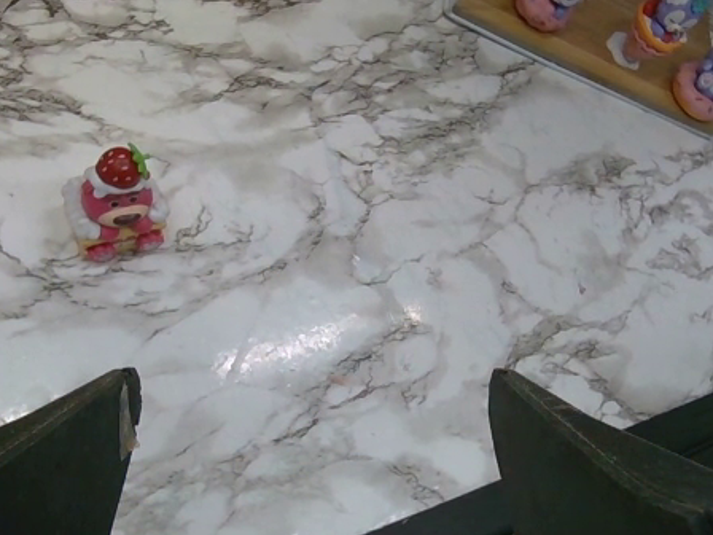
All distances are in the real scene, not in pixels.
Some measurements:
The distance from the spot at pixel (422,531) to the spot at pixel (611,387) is 19 cm.
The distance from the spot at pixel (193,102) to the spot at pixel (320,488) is 26 cm.
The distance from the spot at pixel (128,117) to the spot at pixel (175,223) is 8 cm.
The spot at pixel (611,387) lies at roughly 47 cm from the camera.
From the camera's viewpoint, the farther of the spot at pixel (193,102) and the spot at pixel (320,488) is the spot at pixel (193,102).
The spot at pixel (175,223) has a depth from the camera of 38 cm.
